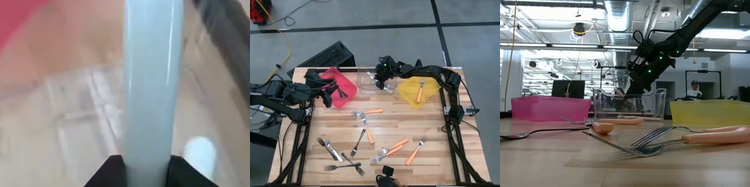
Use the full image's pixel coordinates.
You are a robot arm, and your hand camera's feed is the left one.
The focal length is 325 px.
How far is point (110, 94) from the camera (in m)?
0.208
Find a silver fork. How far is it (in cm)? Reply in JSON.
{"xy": [151, 93], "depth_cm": 9.4}
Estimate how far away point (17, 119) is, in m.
0.202
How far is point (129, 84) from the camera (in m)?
0.095
